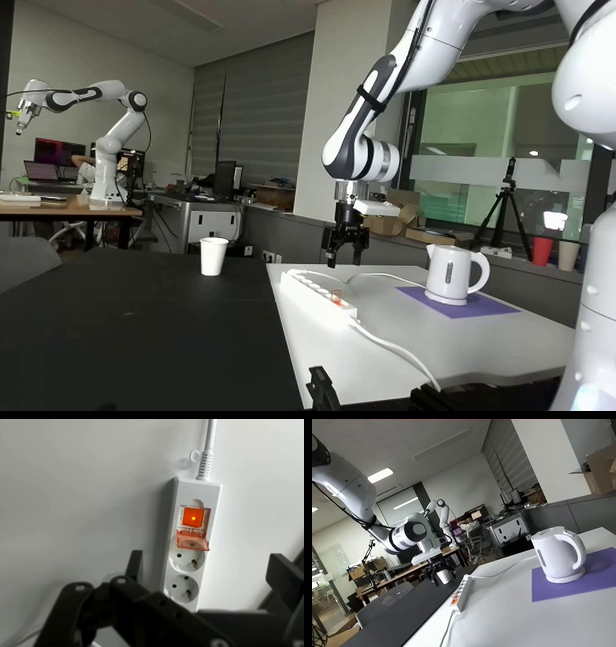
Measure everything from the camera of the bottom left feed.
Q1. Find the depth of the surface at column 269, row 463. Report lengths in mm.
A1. 260 mm from the camera.

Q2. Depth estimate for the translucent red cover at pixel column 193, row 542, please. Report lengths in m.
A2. The camera is 0.248 m from the translucent red cover at pixel column 193, row 542.

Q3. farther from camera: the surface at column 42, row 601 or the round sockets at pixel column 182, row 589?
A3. I'd go with the surface at column 42, row 601.

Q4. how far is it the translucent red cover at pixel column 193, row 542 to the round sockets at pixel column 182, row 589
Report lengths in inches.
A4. About 2.7 in, straight-line.

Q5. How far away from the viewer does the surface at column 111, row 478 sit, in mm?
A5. I'd say 272 mm.

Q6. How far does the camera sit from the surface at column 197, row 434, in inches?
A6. Somewhere near 10.0 in.

